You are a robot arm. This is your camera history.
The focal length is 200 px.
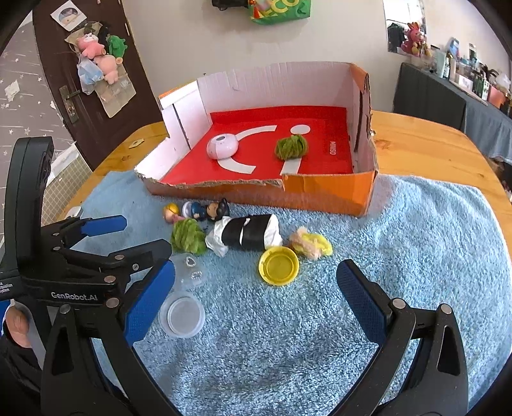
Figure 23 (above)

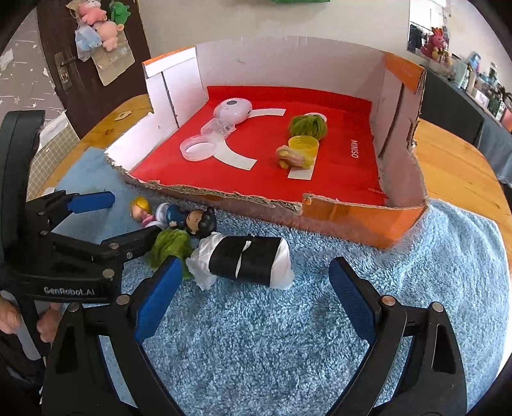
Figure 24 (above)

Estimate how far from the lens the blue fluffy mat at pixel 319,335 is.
9.5 cm
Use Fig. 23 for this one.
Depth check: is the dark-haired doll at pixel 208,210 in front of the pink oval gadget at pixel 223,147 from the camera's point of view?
Yes
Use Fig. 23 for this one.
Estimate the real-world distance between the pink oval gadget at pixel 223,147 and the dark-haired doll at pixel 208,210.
10.9 cm
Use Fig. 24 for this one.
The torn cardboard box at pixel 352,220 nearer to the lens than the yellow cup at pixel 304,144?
Yes
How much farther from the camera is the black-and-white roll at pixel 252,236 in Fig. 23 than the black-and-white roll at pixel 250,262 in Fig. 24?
5.3 cm
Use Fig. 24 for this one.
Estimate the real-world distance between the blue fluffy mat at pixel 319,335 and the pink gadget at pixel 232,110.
24.2 cm
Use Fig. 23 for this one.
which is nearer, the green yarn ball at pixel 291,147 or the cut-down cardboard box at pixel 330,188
The cut-down cardboard box
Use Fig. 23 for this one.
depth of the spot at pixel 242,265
16.2 cm
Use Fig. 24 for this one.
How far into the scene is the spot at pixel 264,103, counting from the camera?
26.9 cm
